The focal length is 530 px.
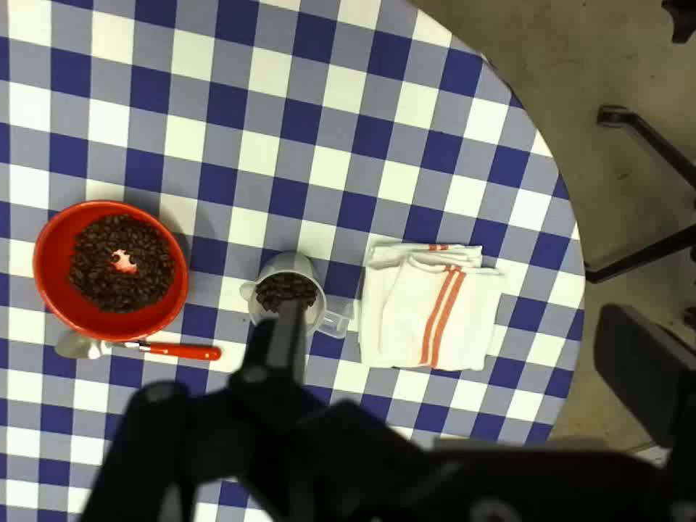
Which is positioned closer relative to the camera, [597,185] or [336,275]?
[336,275]

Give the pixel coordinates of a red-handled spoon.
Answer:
[173, 350]

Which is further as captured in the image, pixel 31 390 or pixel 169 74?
pixel 31 390

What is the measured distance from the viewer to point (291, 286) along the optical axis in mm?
600

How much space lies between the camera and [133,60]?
1.801 feet

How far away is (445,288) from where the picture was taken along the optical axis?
63.9 centimetres

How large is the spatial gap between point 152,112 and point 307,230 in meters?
0.210

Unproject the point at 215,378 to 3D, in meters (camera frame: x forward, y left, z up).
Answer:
(0.689, 0.171, -0.153)

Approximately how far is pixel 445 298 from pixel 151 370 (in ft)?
1.250

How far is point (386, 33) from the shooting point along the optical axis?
55.6 cm

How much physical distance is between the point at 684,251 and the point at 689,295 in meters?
0.147

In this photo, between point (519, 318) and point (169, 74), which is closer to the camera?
point (169, 74)

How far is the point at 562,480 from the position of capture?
89 millimetres

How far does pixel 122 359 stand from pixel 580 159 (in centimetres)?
123.4

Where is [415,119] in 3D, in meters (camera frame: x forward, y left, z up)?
(0.588, -0.074, 0.156)

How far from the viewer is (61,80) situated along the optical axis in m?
0.551

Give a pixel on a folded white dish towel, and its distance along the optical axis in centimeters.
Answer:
(432,312), 65.2 centimeters

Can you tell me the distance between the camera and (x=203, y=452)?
4.36 inches

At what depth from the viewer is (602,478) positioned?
8.9 centimetres
